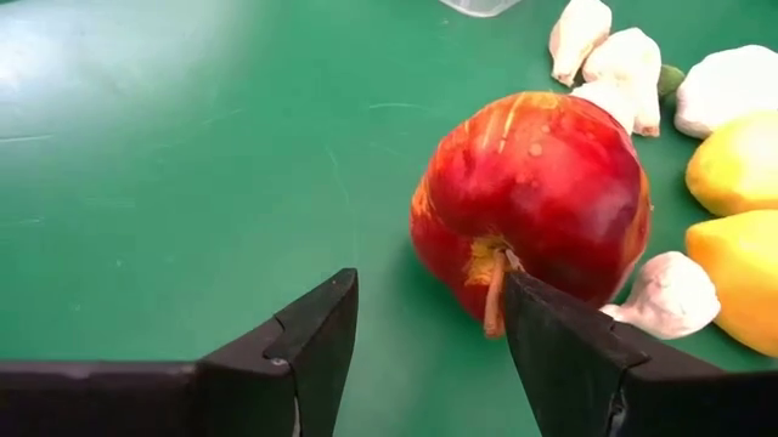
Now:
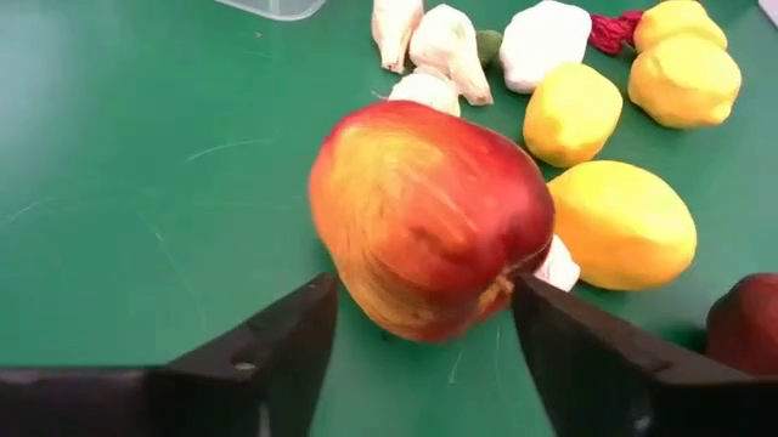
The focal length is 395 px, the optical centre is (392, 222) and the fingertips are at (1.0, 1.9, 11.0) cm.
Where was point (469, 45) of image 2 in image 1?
[651, 74]
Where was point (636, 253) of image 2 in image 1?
out of view
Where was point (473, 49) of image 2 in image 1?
[654, 78]
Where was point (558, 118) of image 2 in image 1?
[741, 163]
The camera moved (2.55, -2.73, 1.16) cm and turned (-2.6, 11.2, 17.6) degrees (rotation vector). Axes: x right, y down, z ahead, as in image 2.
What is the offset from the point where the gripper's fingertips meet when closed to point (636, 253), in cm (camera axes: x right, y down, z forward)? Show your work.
Match in image 1: out of view, so can't triangulate
Depth ≈ 17.0 cm
Right of the camera = (x − centre x) × depth / focal length = (636 − 392) × 17.0 / 395 = 10.5 cm
Down from the camera = (y − centre y) × depth / focal length = (253 − 222) × 17.0 / 395 = 1.3 cm
From the fingertips = (right, down, depth) − fingertips = (10.5, 1.3, 17.0) − (1.0, 1.9, 11.0) = (9.5, -0.6, 6.0) cm
Would the fingertips close on that exact spot? no
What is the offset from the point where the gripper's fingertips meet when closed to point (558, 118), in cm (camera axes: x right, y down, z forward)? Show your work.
Match in image 1: (741, 163)
Lens distortion: small
Without the rotation = (741, 163) rotated by (2.6, -11.2, -17.6) degrees = (596, 73)
Shift in y = 73 − 118 = -45 px
Pixels from centre = 73 − 222 = -149 px
Depth = (focal length × move down − pixels from centre × move ahead) / shift = (395 × (-2.73) − (-149) × 1.16) / (-45) = (-1078.35 − (-172.84)) / (-45) = -905.51 / (-45) = 20.1 cm
Right of the camera = (x − centre x) × depth / focal length = (558 − 392) × 20.1 / 395 = 8.4 cm
Down from the camera = (y − centre y) × depth / focal length = (118 − 222) × 20.1 / 395 = -5.3 cm
From the fingertips = (right, down, depth) − fingertips = (8.4, -5.3, 20.1) − (1.0, 1.9, 11.0) = (7.4, -7.2, 9.1) cm
Would the fingertips close on that exact spot? no
